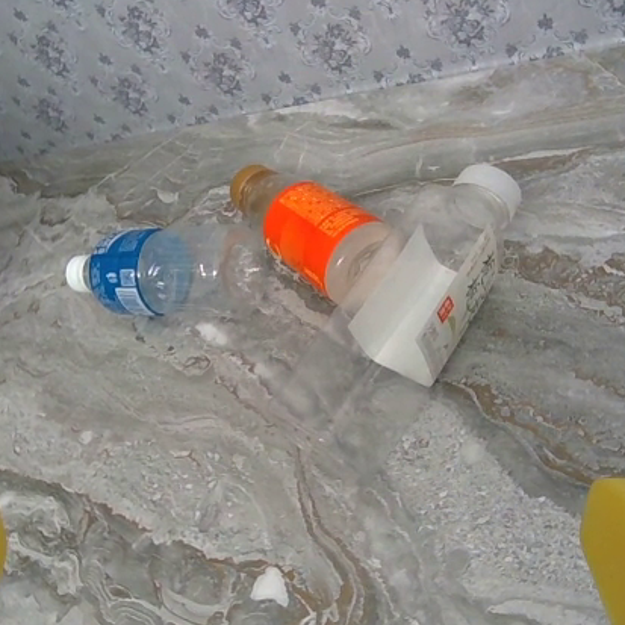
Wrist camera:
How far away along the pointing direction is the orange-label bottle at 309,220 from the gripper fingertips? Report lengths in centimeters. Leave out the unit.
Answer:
28.4
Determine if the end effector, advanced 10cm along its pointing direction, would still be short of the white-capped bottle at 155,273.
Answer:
Yes.
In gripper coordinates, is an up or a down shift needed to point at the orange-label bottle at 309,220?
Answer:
down
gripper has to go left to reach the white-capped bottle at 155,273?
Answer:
Yes.
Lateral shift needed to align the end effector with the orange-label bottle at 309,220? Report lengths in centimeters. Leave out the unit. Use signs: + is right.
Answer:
+1.4
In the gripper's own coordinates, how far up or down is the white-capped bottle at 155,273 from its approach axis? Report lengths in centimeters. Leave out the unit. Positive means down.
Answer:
+8.9
